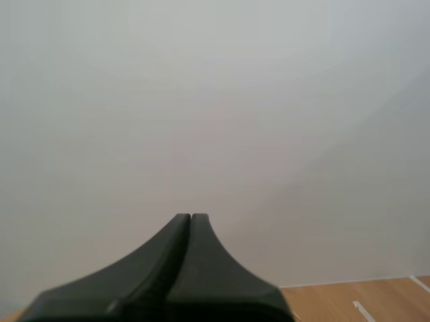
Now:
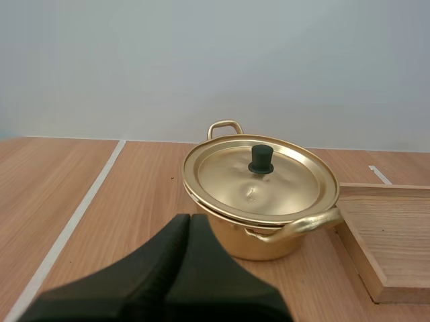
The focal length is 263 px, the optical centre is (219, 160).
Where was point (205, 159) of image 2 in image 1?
out of view
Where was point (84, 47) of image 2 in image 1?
[97, 227]
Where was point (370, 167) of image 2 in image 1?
[354, 303]
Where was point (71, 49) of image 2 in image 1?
[86, 229]
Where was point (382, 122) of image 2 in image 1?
[355, 255]
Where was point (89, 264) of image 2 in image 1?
out of view
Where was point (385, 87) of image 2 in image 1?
[347, 228]
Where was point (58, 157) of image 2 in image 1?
out of view
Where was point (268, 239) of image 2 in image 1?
out of view
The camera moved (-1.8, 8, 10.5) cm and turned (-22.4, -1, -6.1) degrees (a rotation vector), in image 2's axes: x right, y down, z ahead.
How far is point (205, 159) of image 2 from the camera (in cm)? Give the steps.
Same point in image 1: out of view, so can't triangulate
Depth ≈ 31.4 cm
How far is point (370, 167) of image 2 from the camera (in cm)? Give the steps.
Same point in image 1: (354, 303)
Lens distortion: small
Corrected for the turn = (354, 303) rotated by (22.4, 1, 6.1) degrees = (333, 201)
Disparity in x = 333 - 370 = -37 px
Pixels from centre = 333 - 219 = 114 px
Depth = (focal length · move right - pixels from centre · move ahead) / disparity = (263 · (-1.8) - 114 · 10.5) / (-37) = (-473.4 - 1197) / (-37) = -1670.4 / (-37) = 45.1 cm
